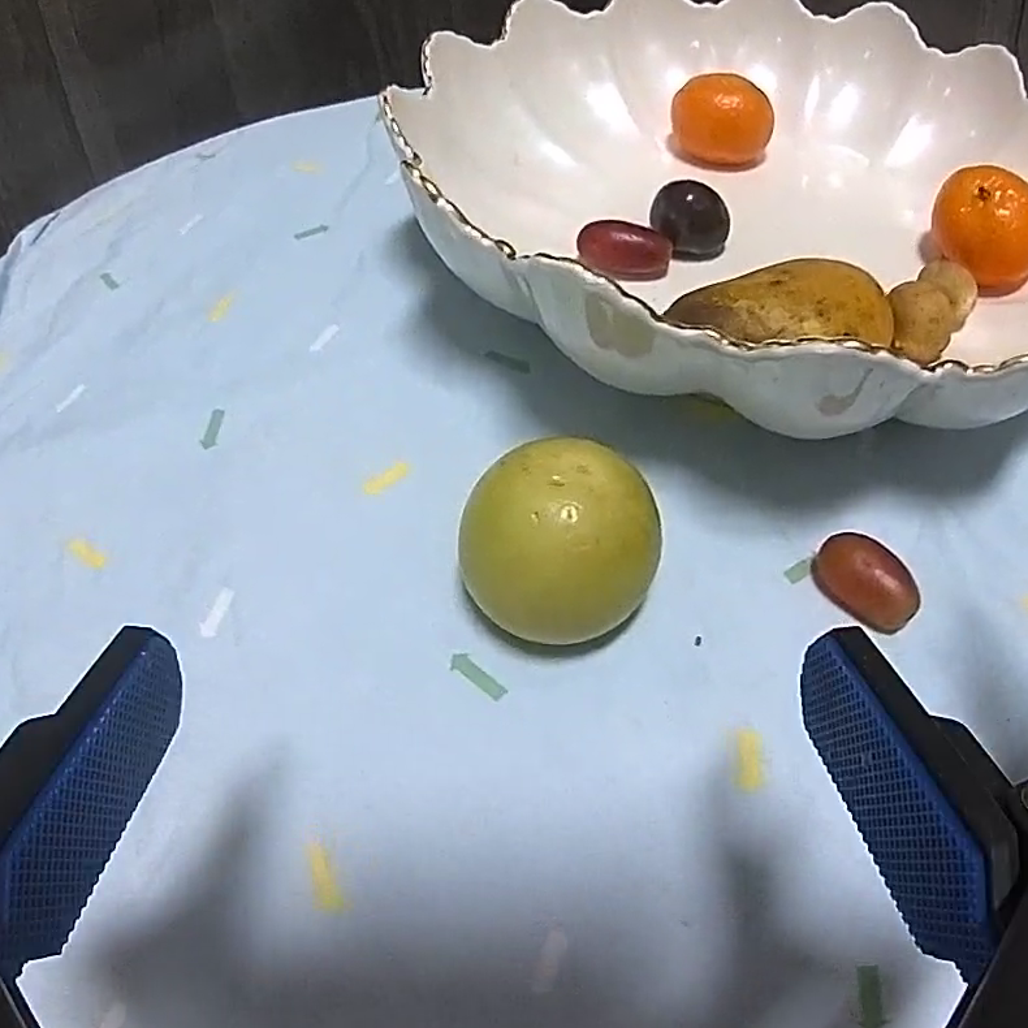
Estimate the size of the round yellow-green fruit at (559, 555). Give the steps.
True size ≈ 4.6 cm
Edge pixels: (559, 437), (559, 644)
Size in pixels = 644 − 437 = 207 px
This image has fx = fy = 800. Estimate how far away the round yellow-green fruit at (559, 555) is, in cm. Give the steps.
Distance = focal length × true size ÷ size in pixels = 800 × 4.6 ÷ 207 = 17.8 cm
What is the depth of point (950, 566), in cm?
18.9
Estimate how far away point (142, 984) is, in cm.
12.6
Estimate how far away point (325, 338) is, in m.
0.27
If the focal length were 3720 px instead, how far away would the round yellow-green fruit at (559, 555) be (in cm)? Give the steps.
Distance = focal length × true size ÷ size in pixels = 3720 × 4.6 ÷ 207 = 82.7 cm
